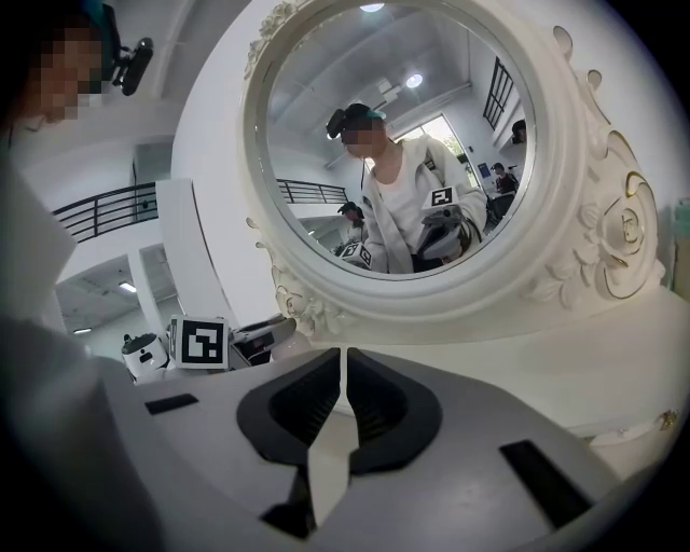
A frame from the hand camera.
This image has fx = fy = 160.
> Which of the spot at (x=286, y=350) or the spot at (x=196, y=321) is the shorter distance from the camera?
The spot at (x=196, y=321).
> the depth at the spot at (x=428, y=308)? Spell it out.
One hundred seventy-eight millimetres.
> Need to know the nearer one: the spot at (x=371, y=329) or the spot at (x=414, y=276).
The spot at (x=414, y=276).
> In this picture, how far from the camera is the spot at (x=382, y=300)? Spell it out.
Two hundred eleven millimetres.
> What's the depth to the spot at (x=430, y=312)? Spell it out.
One hundred seventy-seven millimetres.
> Report the point-to-point distance between the spot at (x=428, y=308) and the spot at (x=286, y=350). Spell it out.
Two hundred thirty-two millimetres.
